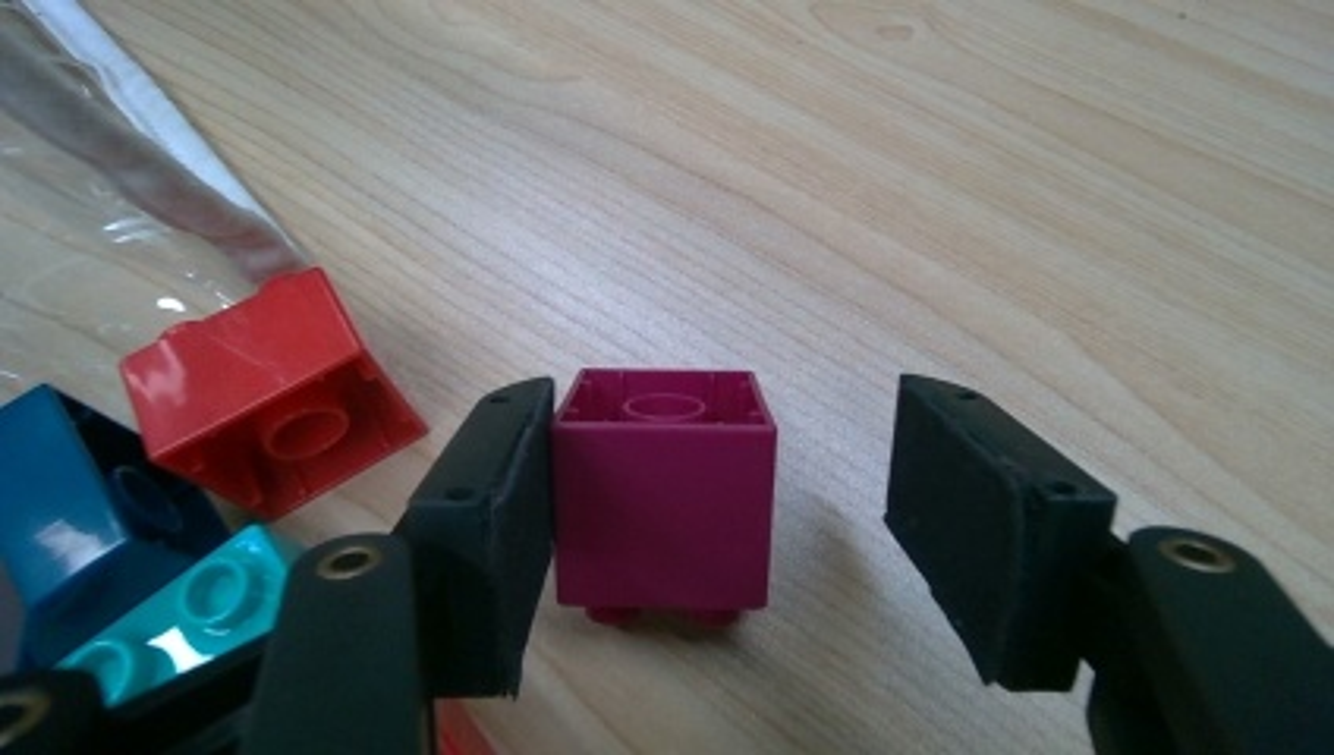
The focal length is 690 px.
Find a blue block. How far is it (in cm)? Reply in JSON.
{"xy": [70, 504], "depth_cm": 8.9}
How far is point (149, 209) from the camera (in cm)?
9.5
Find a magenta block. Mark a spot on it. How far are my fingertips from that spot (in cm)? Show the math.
Where the fingertips would meet: at (720, 418), depth ≈ 11.2 cm
Magenta block: at (665, 486), depth ≈ 8.2 cm
Ahead = object depth - fingertip depth = 8.2 - 11.2 = -3.0 cm
Right of the fingertips ≈ -0.9 cm
Down from the fingertips ≈ 0.6 cm
Straight-line distance = √(ahead² + right² + down²) = √((-3.0)² + (-0.9)² + 0.6²) = 3.2 cm
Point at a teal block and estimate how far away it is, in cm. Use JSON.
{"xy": [190, 605], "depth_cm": 9.2}
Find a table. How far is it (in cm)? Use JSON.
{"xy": [1008, 190], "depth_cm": 15.2}
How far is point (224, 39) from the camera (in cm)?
17.7
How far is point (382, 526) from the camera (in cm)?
11.9
